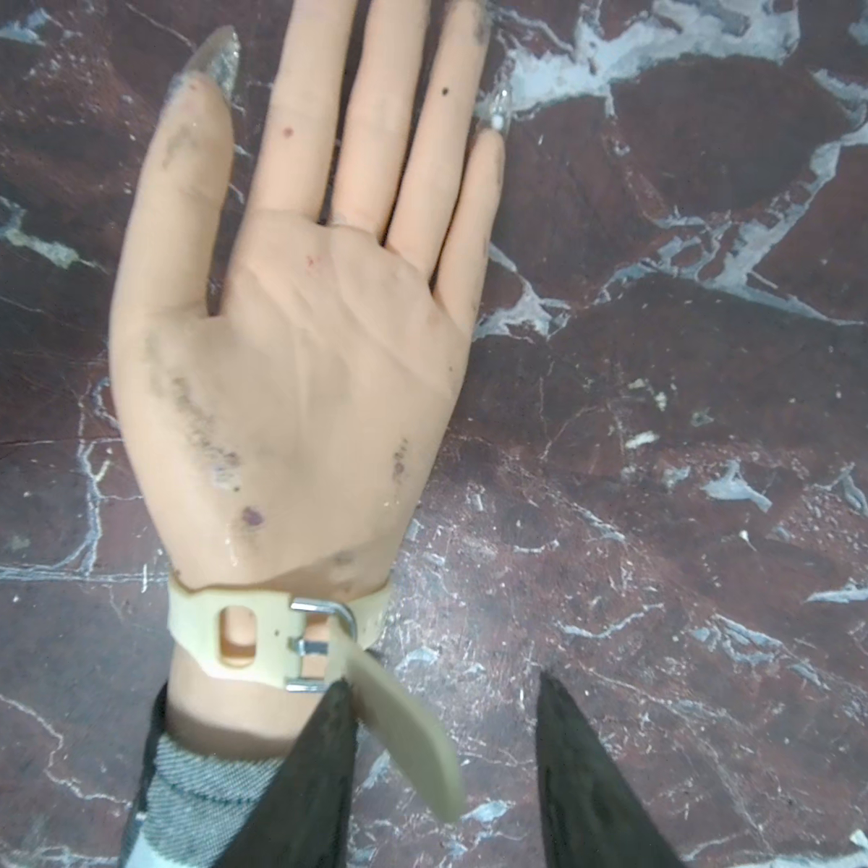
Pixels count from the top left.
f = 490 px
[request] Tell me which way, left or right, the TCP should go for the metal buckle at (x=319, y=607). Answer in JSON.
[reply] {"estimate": "left"}
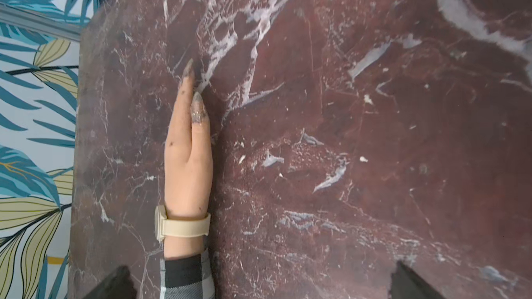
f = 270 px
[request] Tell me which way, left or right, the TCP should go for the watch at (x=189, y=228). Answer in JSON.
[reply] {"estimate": "left"}
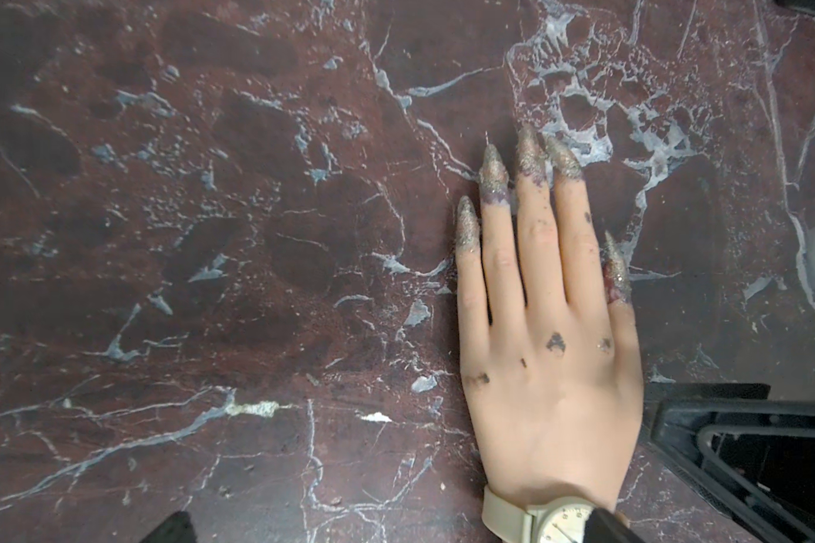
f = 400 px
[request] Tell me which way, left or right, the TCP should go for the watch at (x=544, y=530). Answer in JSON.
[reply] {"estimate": "right"}
